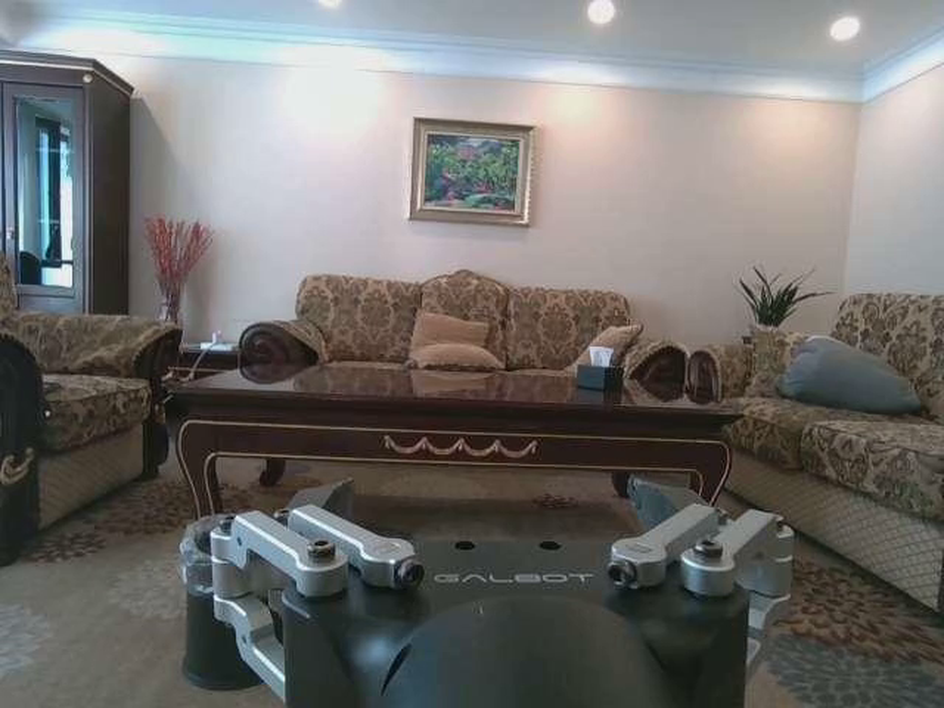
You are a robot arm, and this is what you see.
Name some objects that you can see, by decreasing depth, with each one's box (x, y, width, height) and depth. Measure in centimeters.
1. framed painting: [410, 118, 125, 108]; 374.3 cm
2. green potted plant: [739, 267, 90, 60]; 361.8 cm
3. red dried flower: [146, 217, 66, 81]; 356.9 cm
4. floral patterned sofa: [240, 270, 447, 124]; 345.5 cm
5. beige cushion: [410, 311, 80, 46]; 341.7 cm
6. dark wooden cabinet: [0, 52, 133, 262]; 324.4 cm
7. beige cushion: [568, 323, 75, 49]; 308.5 cm
8. wooden side table: [170, 344, 69, 37]; 295.5 cm
9. beige cushion: [409, 344, 94, 28]; 292.8 cm
10. beige cushion: [745, 326, 65, 72]; 255.6 cm
11. blue-gray pillow: [777, 338, 145, 76]; 221.0 cm
12. black tissue box: [577, 364, 47, 27]; 206.8 cm
13. beige cushion: [41, 375, 109, 76]; 180.2 cm
14. floral patterned sofa: [0, 255, 181, 310]; 179.5 cm
15. floral patterned sofa: [687, 294, 257, 317]; 166.8 cm

